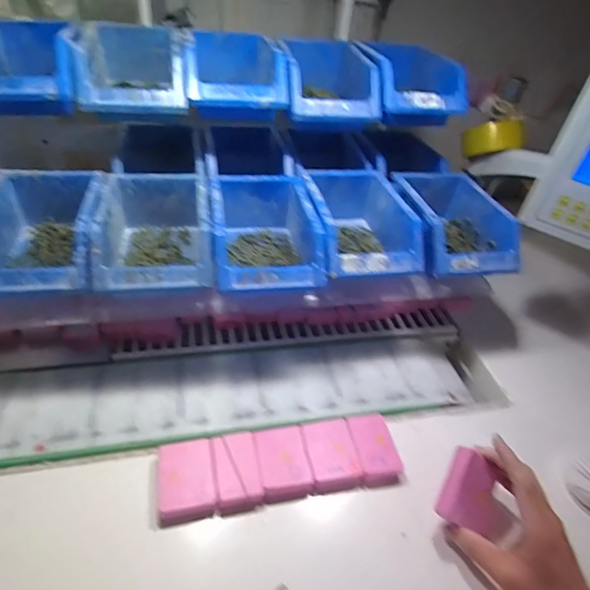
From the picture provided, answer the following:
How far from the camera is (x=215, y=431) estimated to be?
0.471 metres

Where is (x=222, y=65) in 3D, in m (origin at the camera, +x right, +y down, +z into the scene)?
(-0.110, -0.347, 0.648)

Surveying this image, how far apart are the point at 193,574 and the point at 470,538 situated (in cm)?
24.8

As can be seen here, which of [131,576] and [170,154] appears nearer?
[131,576]

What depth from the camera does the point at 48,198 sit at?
54.4 centimetres

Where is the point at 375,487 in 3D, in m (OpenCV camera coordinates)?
(0.083, 0.200, 0.446)

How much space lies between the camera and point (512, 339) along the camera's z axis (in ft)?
2.120

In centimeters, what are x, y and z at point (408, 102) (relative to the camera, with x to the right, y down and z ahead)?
(15.1, -25.8, 57.5)

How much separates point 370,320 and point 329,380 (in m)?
0.139

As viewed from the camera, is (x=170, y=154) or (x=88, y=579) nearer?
(x=88, y=579)

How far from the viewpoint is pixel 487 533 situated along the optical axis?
1.325ft

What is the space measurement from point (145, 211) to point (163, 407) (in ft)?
0.856

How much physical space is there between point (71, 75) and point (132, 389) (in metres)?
0.366

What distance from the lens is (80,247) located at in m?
0.440

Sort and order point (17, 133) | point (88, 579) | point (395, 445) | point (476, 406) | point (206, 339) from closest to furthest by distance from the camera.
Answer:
point (88, 579)
point (395, 445)
point (476, 406)
point (206, 339)
point (17, 133)

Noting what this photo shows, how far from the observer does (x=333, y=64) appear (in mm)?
663

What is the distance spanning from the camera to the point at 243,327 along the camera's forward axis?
61.0cm

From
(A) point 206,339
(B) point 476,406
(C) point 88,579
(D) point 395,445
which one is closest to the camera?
(C) point 88,579

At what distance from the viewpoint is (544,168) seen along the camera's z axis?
0.583 meters

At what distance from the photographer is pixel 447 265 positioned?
523 mm

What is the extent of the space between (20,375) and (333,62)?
0.612 metres

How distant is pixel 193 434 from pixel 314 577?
18.3cm

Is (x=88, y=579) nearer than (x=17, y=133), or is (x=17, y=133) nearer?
(x=88, y=579)
